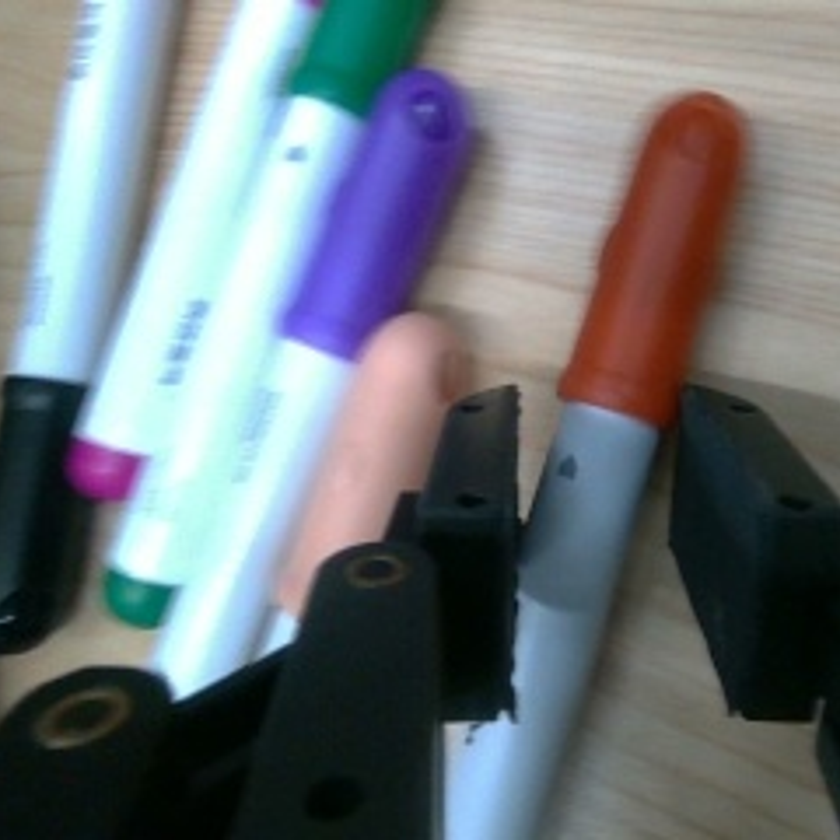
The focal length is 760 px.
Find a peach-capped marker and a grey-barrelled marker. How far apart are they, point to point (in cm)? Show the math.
Peach-capped marker: at (379, 435), depth: about 11.1 cm
Grey-barrelled marker: at (635, 351), depth: about 10.5 cm
Gap in the image plane: about 3.8 cm
Depth gap = 11.1 - 10.5 = 0.6 cm
Straight-line distance = sqrt(gap in the image plane^2 + depth gap^2) = sqrt(3.8^2 + 0.6^2) = 3.8 cm
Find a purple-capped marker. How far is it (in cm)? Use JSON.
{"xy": [379, 211], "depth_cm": 11.6}
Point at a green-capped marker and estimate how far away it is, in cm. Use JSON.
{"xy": [355, 43], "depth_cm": 12.1}
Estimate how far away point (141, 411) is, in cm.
12.5
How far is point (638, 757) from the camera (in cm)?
10.9
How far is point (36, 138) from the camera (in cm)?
15.8
